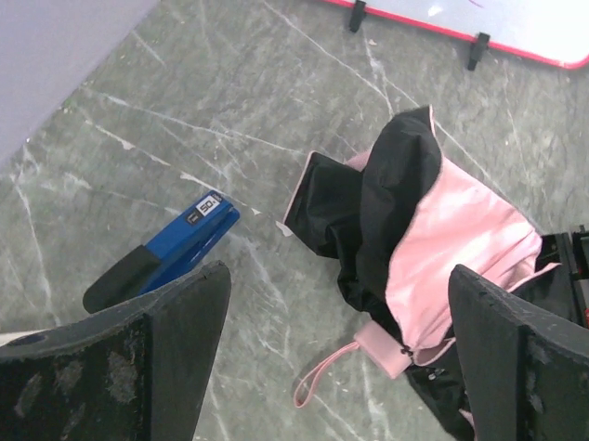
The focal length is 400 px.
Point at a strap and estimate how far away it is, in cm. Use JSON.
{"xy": [351, 347], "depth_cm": 37.6}
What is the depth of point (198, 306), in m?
0.120
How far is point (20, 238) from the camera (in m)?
0.383
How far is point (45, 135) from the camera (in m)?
0.419
